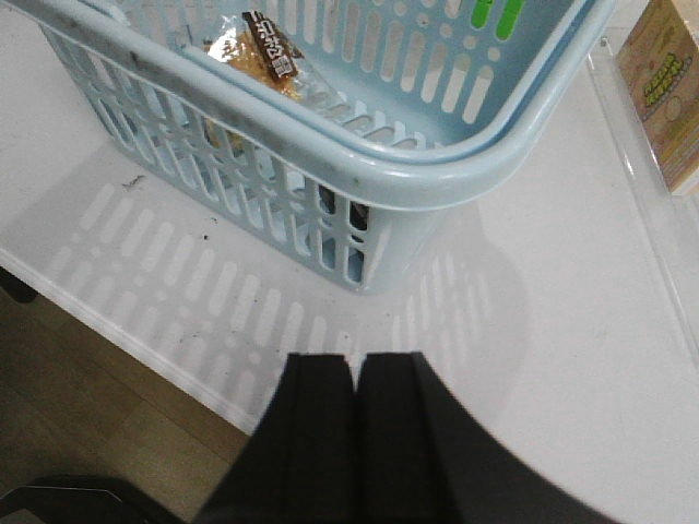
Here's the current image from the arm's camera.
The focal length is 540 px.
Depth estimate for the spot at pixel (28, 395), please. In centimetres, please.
106.1 cm, roughly.

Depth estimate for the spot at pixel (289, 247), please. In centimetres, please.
36.8 cm, roughly.

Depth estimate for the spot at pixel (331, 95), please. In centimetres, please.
45.9 cm, roughly.

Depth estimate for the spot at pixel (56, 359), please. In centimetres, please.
109.8 cm, roughly.

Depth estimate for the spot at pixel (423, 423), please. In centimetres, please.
9.0 cm, roughly.

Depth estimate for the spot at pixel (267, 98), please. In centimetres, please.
21.5 cm, roughly.

